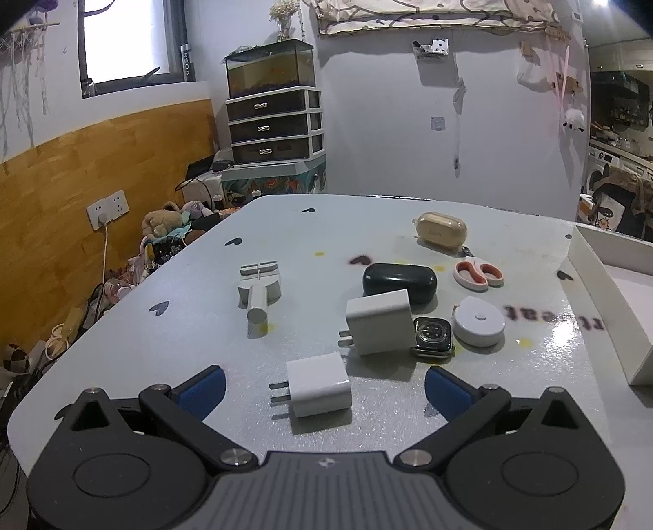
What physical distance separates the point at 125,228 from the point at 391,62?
1.16 metres

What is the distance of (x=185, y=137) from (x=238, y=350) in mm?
1214

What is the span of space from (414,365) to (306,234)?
295mm

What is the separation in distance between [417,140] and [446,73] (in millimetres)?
312

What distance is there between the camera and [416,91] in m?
0.93

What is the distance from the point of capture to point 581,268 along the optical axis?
1.015 feet

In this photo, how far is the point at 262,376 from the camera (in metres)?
0.24

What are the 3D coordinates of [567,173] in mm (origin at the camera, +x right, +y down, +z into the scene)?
(982, -503, 868)

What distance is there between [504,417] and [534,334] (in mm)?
225

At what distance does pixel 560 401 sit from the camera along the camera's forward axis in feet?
0.23

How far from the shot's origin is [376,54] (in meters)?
0.88

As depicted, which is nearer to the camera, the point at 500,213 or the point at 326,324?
the point at 326,324

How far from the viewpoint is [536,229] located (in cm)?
44.0

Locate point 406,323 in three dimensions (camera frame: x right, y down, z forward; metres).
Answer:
(0.061, 0.020, 0.225)

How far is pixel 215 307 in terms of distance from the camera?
33.3cm

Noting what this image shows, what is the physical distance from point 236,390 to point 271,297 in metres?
0.12

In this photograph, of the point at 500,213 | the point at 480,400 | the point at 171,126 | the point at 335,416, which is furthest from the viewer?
the point at 171,126

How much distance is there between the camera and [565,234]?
42.0 cm

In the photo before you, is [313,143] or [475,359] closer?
[475,359]

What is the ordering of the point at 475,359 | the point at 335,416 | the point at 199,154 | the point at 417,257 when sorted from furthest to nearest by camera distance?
1. the point at 199,154
2. the point at 417,257
3. the point at 475,359
4. the point at 335,416

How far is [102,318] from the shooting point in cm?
33.5

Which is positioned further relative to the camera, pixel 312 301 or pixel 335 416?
pixel 312 301

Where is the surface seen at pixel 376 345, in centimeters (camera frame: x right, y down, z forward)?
(4.1, 3.9, 24.1)
